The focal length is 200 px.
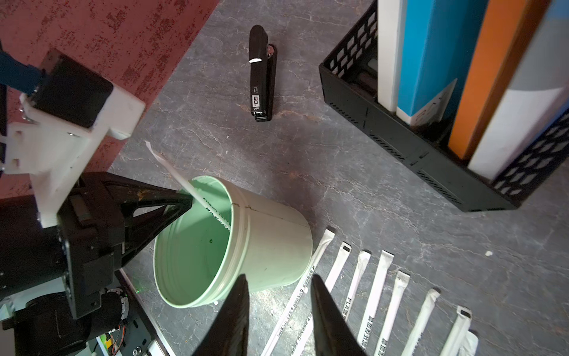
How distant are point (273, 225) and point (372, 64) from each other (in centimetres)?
30.3

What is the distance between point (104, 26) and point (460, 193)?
655 millimetres

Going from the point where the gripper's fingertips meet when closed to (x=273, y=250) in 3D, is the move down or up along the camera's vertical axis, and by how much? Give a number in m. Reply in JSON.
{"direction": "down", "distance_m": 0.020}

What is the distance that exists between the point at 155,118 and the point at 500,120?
0.56 m

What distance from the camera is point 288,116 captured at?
14.44 inches

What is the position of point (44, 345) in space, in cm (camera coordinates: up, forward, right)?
(-21.3, 26.6, -31.4)

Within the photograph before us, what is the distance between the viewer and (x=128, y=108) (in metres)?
0.13

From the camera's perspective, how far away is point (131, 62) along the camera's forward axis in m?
0.46

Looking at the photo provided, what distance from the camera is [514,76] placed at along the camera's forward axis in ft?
0.38

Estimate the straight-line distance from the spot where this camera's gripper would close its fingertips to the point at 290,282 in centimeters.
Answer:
19.3

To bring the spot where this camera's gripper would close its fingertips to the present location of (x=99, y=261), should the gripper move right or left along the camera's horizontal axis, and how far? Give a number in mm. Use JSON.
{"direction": "left", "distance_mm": 117}

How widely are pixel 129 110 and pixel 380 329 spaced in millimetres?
357

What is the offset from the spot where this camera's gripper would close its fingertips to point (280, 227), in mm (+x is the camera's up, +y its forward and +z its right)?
(-3, 120, -1)

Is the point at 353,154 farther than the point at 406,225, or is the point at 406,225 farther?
the point at 353,154

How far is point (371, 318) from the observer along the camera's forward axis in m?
0.27

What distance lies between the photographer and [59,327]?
0.923ft

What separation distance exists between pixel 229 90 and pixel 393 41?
0.33m

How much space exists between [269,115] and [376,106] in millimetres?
193

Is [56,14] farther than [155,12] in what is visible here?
No

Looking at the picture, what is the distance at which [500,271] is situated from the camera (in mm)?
243

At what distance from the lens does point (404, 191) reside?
289 millimetres

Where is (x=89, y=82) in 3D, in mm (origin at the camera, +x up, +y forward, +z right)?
(49, 115, -111)

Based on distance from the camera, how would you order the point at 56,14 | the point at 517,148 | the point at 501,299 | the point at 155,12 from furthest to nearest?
the point at 155,12 > the point at 56,14 > the point at 501,299 > the point at 517,148

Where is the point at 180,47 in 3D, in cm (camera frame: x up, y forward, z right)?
(31.2, 52.8, -26.5)

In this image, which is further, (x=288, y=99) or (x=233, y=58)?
(x=233, y=58)

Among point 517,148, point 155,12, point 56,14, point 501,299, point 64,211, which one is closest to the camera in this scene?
point 64,211

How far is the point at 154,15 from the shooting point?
1.471ft
